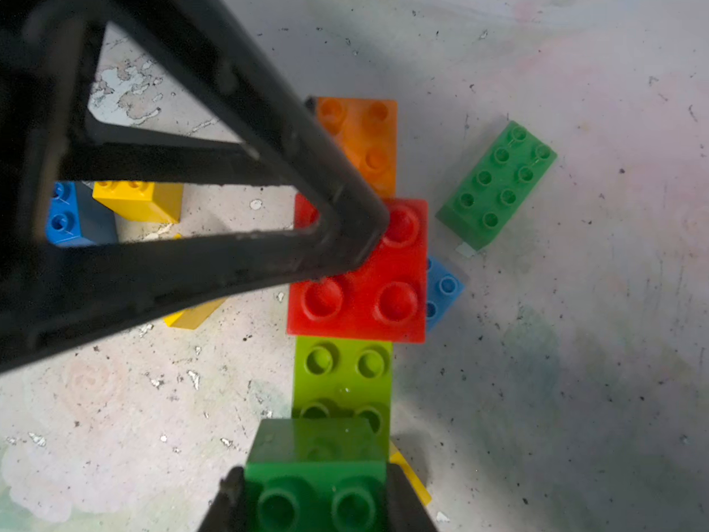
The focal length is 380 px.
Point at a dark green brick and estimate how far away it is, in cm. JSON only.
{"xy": [316, 450], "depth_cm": 9.1}
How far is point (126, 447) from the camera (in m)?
0.21
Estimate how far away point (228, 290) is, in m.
0.07
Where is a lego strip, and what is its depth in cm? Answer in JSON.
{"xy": [342, 376], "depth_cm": 11.3}
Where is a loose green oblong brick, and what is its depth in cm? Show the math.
Location: (495, 184)
Opposite edges: (474, 167), (520, 205)
Size in pixels = sqrt((520 - 474)^2 + (205 - 167)^2) = 60 px
True size ≈ 3.1 cm
Distance from the camera = focal length * true size / size in pixels = 380 * 3.1 / 60 = 19.6 cm
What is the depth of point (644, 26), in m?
0.26
